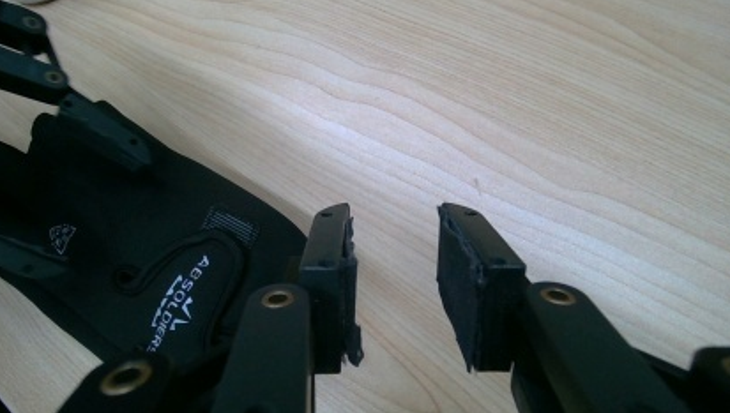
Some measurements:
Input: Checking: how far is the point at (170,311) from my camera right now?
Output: The point at (170,311) sits about 157 mm away.
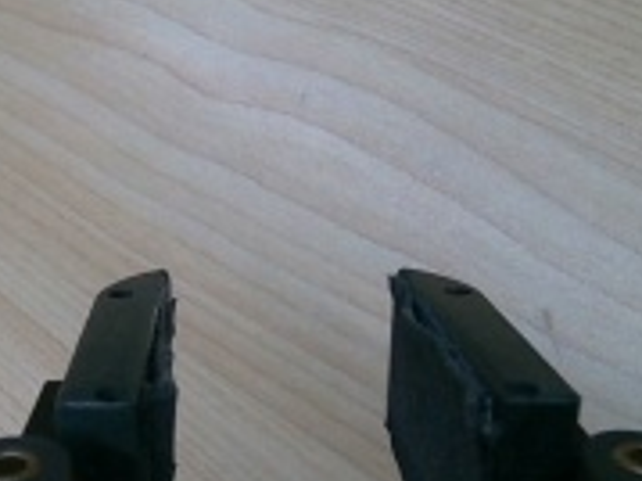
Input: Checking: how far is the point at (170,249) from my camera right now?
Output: The point at (170,249) sits about 181 mm away.
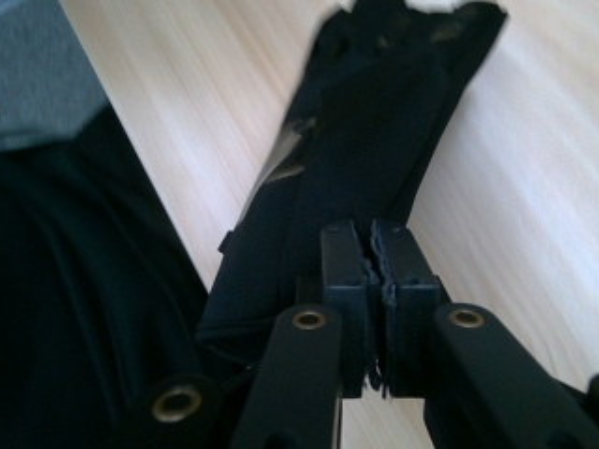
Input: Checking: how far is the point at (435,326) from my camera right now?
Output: The point at (435,326) sits about 68 mm away.
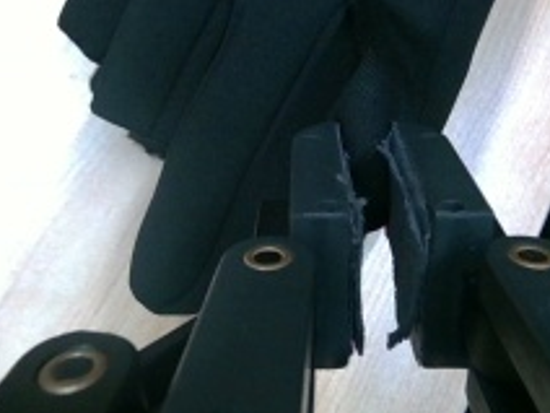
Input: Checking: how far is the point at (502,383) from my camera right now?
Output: The point at (502,383) sits about 77 mm away.
